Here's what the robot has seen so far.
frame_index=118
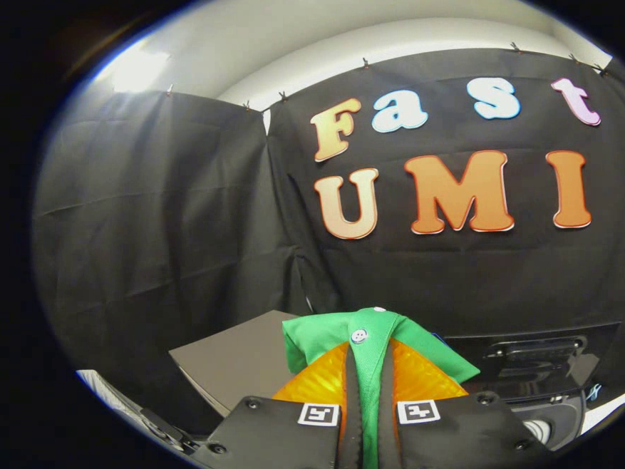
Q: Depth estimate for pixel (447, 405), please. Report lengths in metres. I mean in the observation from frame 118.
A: 0.051 m
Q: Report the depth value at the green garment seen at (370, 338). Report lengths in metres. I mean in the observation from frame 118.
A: 0.124 m
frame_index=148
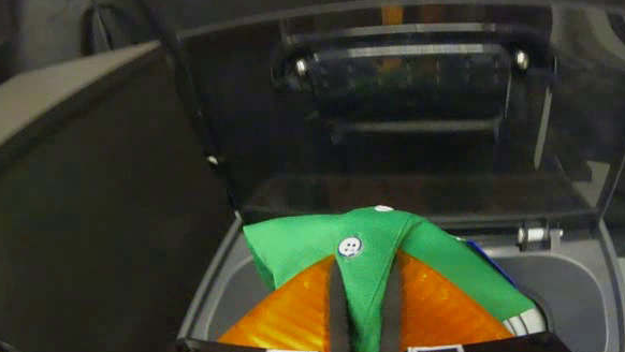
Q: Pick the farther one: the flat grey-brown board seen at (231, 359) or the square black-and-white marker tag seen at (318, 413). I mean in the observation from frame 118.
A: the flat grey-brown board
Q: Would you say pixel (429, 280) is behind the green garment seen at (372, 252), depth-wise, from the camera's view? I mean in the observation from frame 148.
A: no
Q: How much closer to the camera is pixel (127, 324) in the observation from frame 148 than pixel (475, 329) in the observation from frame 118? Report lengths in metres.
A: 0.392 m
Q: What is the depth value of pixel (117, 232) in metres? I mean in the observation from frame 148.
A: 0.306 m
